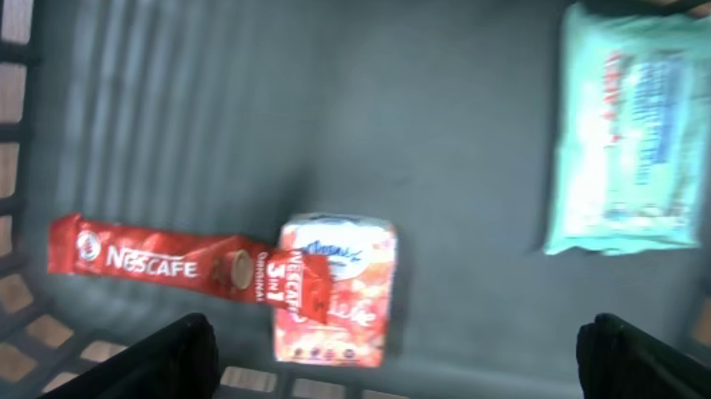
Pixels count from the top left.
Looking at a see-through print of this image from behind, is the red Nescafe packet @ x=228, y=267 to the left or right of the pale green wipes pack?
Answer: Right
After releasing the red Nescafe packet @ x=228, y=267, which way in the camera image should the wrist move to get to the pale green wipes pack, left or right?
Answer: Right
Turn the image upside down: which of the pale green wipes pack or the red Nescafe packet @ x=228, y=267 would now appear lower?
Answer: The pale green wipes pack
